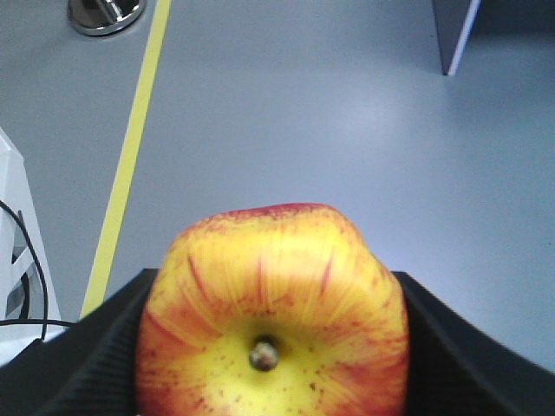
Query: How much distance separates the camera from pixel <378, 367>?
Result: 0.09 m
Query: How much distance separates the camera from pixel <417, 263>?
Result: 1.15 m
Query: How much distance separates the camera from pixel <467, 197>?
Result: 1.21 m
Query: How much distance separates the camera from pixel <321, 139>?
Result: 1.35 m
Query: How much distance separates the camera from pixel <111, 251>?
Result: 1.28 m
